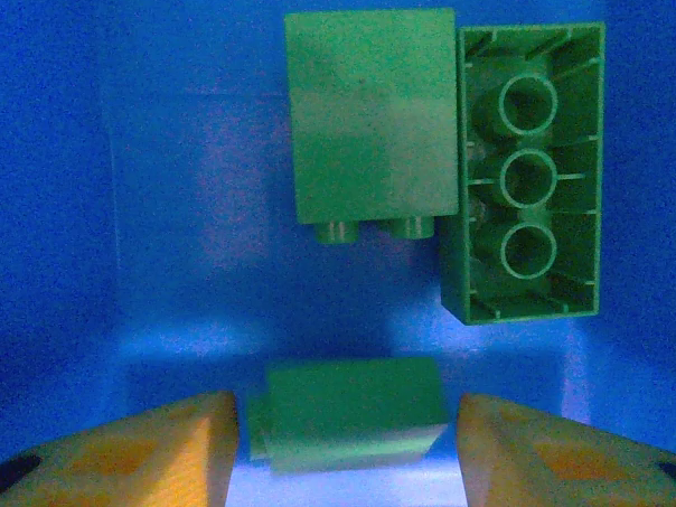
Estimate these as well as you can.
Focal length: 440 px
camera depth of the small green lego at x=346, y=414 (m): 0.091
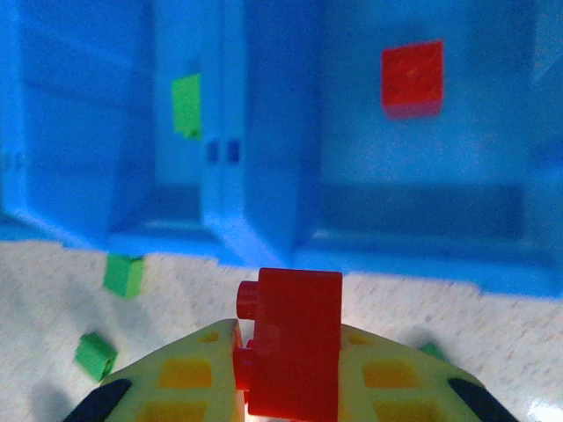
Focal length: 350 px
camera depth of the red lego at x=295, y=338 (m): 0.071
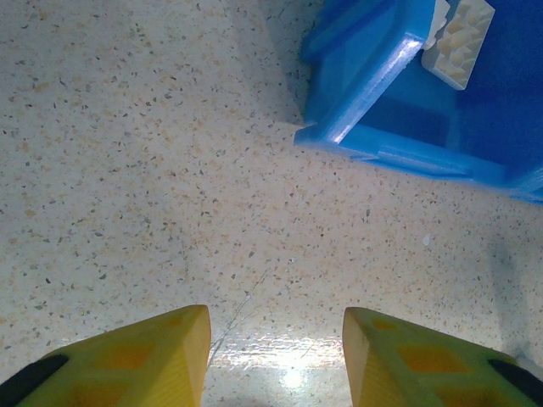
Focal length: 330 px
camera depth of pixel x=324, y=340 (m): 0.249
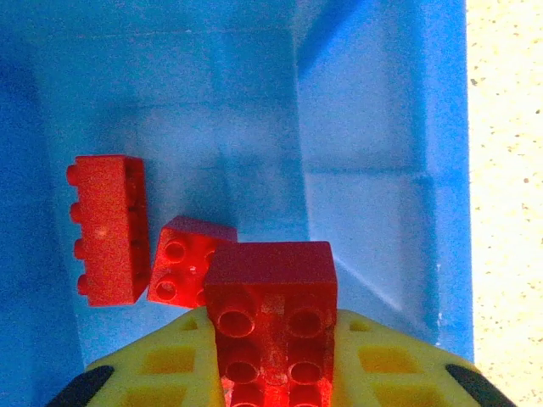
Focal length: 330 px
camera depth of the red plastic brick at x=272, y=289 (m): 0.075
